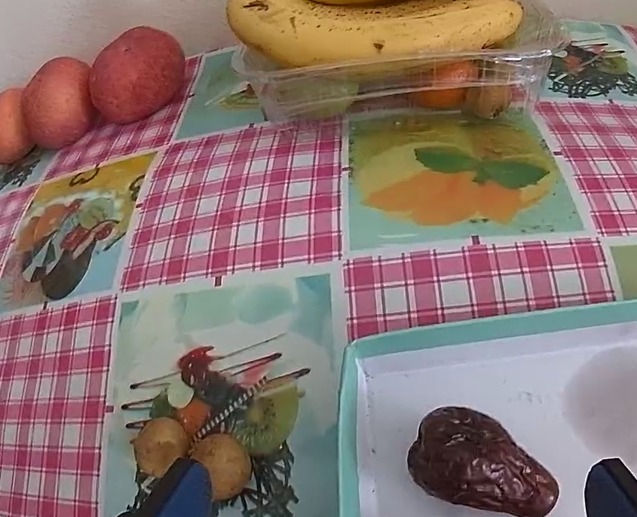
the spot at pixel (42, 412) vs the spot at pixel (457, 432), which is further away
the spot at pixel (42, 412)
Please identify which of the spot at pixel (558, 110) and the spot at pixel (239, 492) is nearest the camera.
the spot at pixel (239, 492)
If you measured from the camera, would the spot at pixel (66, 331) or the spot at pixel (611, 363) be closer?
the spot at pixel (611, 363)
